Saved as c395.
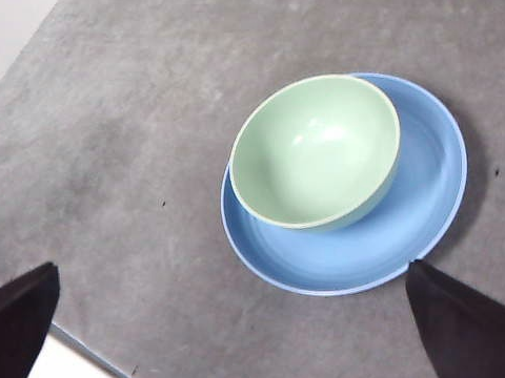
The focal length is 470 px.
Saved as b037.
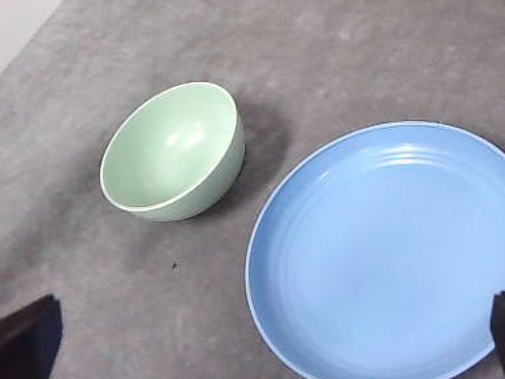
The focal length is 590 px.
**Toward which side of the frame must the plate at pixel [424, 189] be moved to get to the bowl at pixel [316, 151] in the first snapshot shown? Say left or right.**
left

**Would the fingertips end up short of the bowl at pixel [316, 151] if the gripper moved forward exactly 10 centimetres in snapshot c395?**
yes

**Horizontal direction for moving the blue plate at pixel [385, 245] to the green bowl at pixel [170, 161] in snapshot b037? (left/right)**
left

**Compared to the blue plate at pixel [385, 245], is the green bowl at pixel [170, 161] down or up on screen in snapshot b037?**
up

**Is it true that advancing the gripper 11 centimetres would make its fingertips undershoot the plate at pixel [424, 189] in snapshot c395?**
yes

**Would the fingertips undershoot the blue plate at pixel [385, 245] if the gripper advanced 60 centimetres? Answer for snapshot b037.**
no

